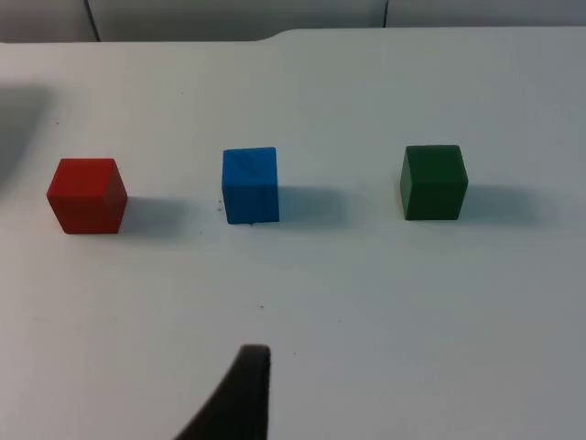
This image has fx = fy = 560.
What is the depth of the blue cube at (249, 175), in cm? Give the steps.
Physical size ≈ 7.0 cm
Edge pixels: (248, 148), (251, 224)
Size in the image = √((251 − 248)² + (224 − 148)²) = 76 px
Depth = focal length × physical size ÷ size in the image = 560 × 7.0 ÷ 76 = 51.6 cm
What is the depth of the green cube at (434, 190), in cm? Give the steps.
Physical size ≈ 6.9 cm
Edge pixels: (434, 145), (434, 219)
Size in the image = 219 − 145 = 74 px
Depth = focal length × physical size ÷ size in the image = 560 × 6.9 ÷ 74 = 52.2 cm
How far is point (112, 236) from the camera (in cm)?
52.5
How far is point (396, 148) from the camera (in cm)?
59.7
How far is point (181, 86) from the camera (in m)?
0.684
